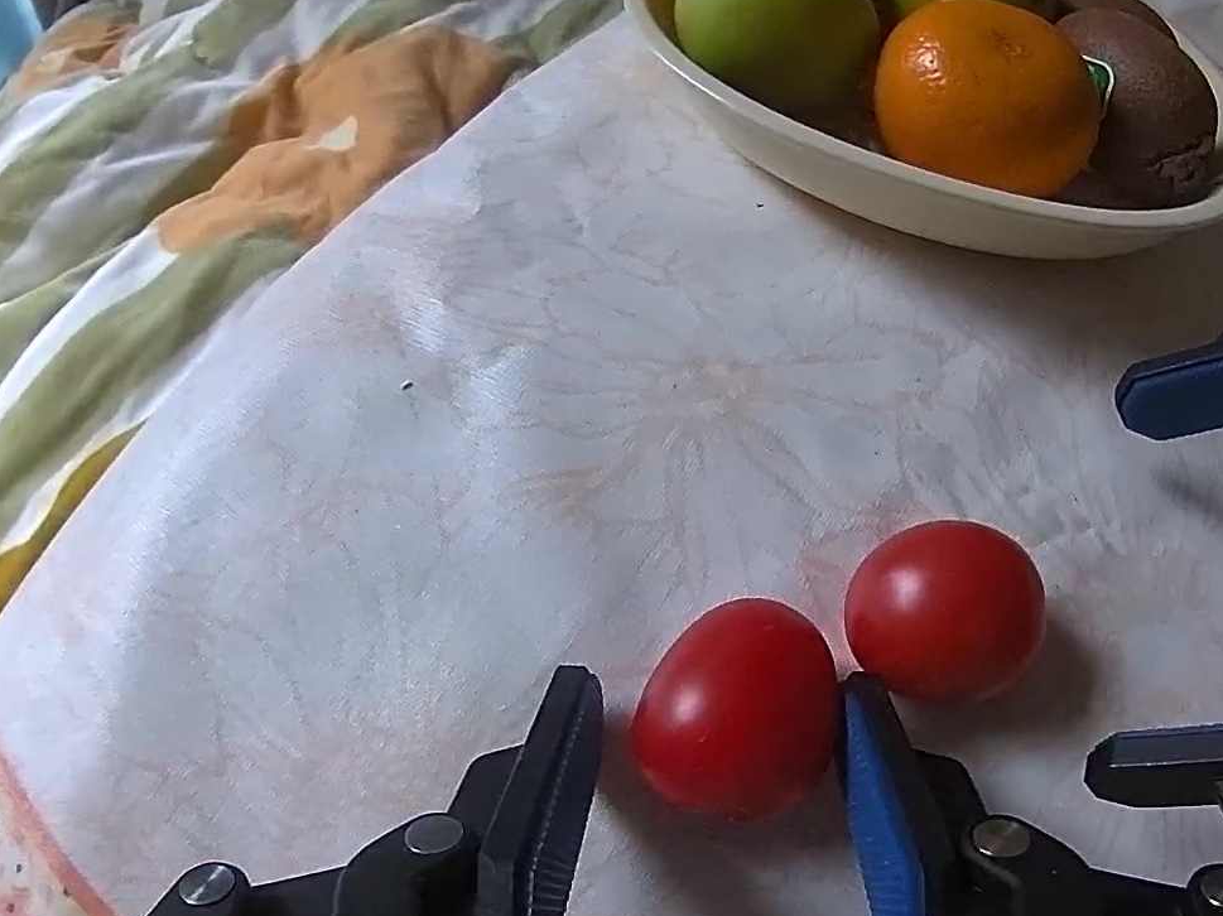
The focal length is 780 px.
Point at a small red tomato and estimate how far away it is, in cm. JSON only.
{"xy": [733, 722], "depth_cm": 10.3}
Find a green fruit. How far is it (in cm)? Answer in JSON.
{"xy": [769, 9], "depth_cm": 16.2}
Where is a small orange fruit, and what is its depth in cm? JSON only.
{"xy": [978, 95], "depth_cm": 15.1}
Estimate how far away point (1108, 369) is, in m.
0.170
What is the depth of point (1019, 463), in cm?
15.5
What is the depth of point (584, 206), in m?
0.184
